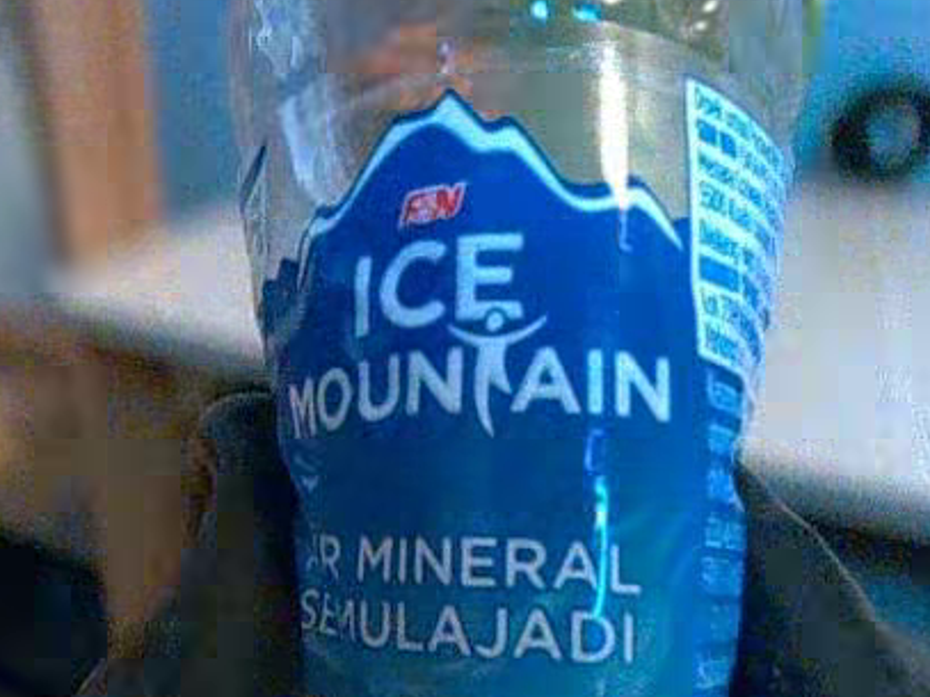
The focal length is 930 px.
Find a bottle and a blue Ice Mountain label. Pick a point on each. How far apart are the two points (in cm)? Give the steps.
Bottle: pixel (519, 65), depth ~ 6.3 cm
Blue Ice Mountain label: pixel (508, 403), depth ~ 5.8 cm
Offset in the image plane ~ 2.3 cm
Depth offset = 6.3 - 5.8 = 0.5 cm
Total distance = sqrt(offset in the image plane**2 + depth offset**2) = sqrt(2.3**2 + 0.5**2) = 2.4 cm
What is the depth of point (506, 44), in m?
0.064
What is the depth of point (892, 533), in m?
0.303
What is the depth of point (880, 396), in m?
0.363
